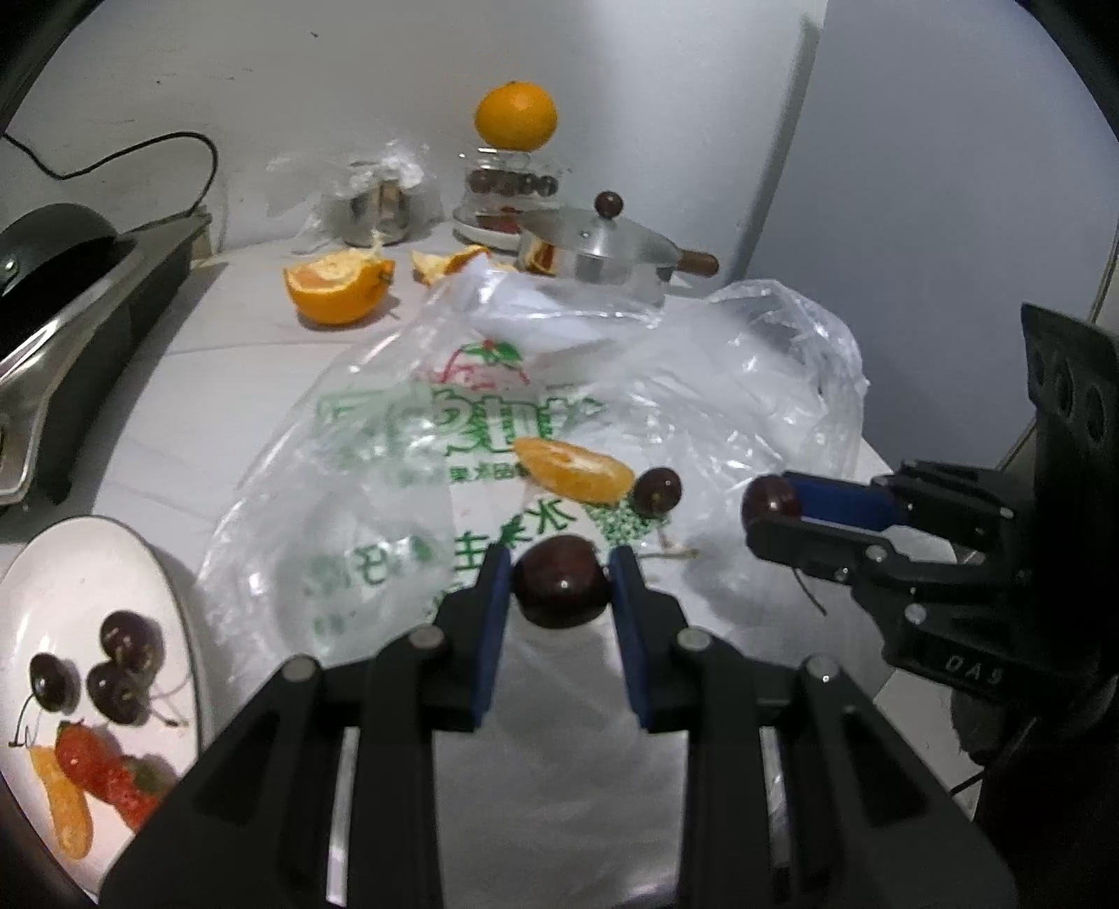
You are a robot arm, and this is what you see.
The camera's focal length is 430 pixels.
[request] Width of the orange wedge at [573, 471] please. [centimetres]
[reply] I'd estimate 2.6 cm.
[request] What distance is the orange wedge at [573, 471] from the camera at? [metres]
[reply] 0.210 m, roughly.
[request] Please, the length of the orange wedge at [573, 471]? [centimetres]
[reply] Somewhere around 5.9 cm.
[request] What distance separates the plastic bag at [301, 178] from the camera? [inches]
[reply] Maybe 16.1 in.
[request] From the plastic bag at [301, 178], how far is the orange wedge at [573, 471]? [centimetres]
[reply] The distance is about 54.7 cm.
